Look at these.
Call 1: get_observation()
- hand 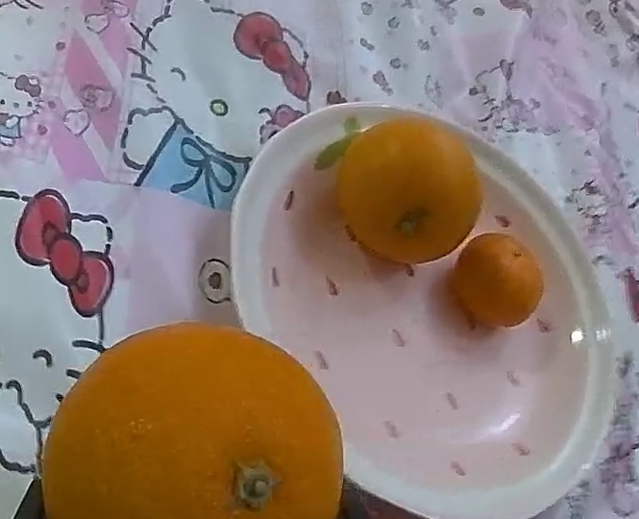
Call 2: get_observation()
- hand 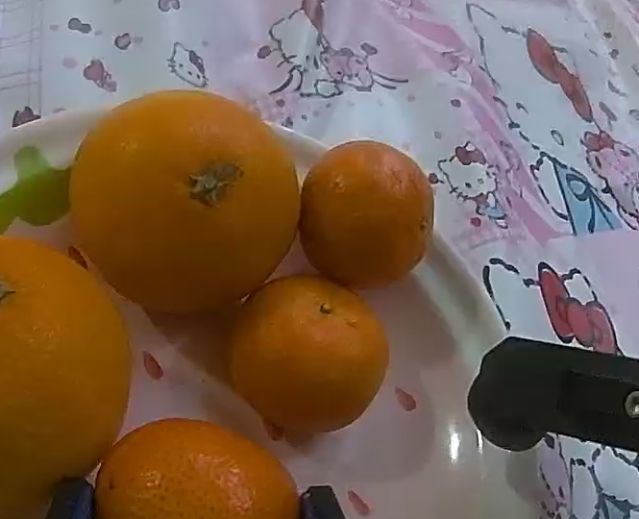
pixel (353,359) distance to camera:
153 millimeters.
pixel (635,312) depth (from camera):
244 millimeters.
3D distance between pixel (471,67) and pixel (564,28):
128 millimeters.
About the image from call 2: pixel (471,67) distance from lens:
275 millimeters.
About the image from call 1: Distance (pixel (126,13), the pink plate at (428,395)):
223 millimeters.
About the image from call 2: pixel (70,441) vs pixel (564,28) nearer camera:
Pixel (70,441).
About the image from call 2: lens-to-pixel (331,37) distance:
259 millimeters.
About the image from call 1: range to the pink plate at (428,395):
249 millimeters.
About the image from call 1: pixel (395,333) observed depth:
258 millimeters.
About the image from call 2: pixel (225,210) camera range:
139 millimeters.
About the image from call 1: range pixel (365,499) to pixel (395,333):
83 millimeters.
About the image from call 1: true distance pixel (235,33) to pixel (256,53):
16 millimeters.
